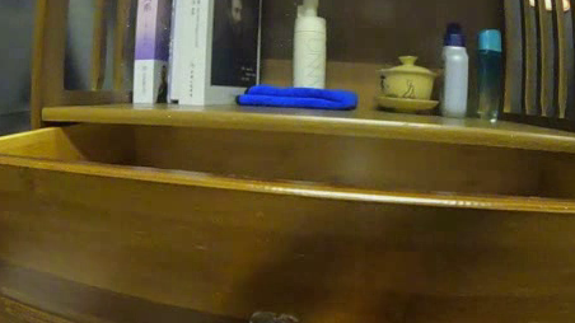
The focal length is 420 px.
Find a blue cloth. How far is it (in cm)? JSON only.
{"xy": [309, 98], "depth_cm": 49.8}
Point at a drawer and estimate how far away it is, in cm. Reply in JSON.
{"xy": [523, 282], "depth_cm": 12.7}
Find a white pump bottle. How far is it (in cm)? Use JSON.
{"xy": [309, 24], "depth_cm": 53.1}
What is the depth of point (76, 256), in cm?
17.0
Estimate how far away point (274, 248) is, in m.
0.14
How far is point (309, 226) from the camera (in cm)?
13.9
